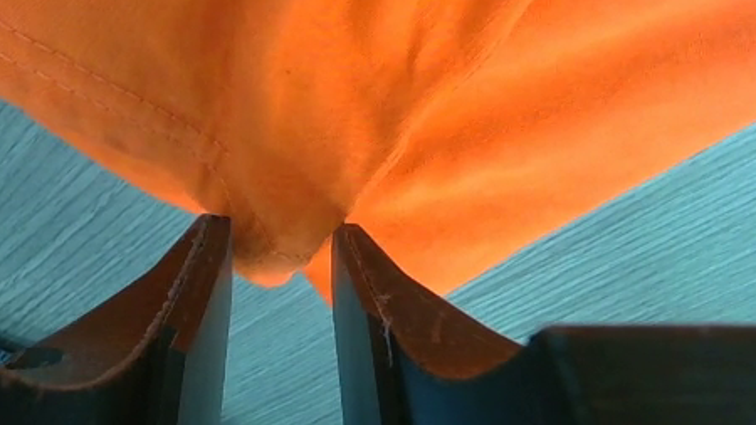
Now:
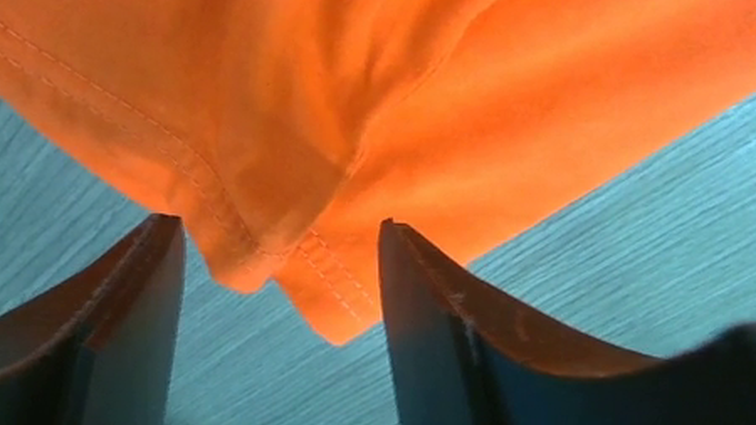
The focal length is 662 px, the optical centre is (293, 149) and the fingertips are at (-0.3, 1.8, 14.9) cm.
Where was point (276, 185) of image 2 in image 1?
[297, 180]
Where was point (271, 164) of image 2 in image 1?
[294, 156]
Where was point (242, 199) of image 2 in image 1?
[258, 195]
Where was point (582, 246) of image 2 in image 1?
[620, 231]
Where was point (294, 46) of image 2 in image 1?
[326, 30]
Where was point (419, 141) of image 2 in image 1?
[464, 128]
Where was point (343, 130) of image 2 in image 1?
[382, 119]
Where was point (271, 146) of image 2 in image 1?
[296, 138]
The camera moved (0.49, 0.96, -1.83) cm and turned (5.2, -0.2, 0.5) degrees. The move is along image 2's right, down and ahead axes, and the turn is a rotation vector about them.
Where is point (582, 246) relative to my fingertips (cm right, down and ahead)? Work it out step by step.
Same point in image 1: (620, 231)
Lens distortion: small
With the camera's turn undone = (620, 231) rotated by (-5.2, 0.2, -0.5) degrees = (629, 290)
Parallax in x = 629 − 582 = 47 px
Pixels from centre = 629 − 293 = 336 px
Depth = (focal length × move right − pixels from centre × move ahead) / parallax = (662 × 0.49 − 336 × (-1.83)) / 47 = (324.38 − (-614.88)) / 47 = 939.26 / 47 = 20.0 cm
Right of the camera = (x − centre x) × depth / focal length = (582 − 293) × 20.0 / 662 = 8.7 cm
Down from the camera = (y − centre y) × depth / focal length = (246 − 149) × 20.0 / 662 = 2.9 cm
From the fingertips = (right, down, depth) − fingertips = (8.7, 2.9, 20.0) − (-0.3, 1.8, 14.9) = (9.0, 1.1, 5.1) cm
Between the fingers? no
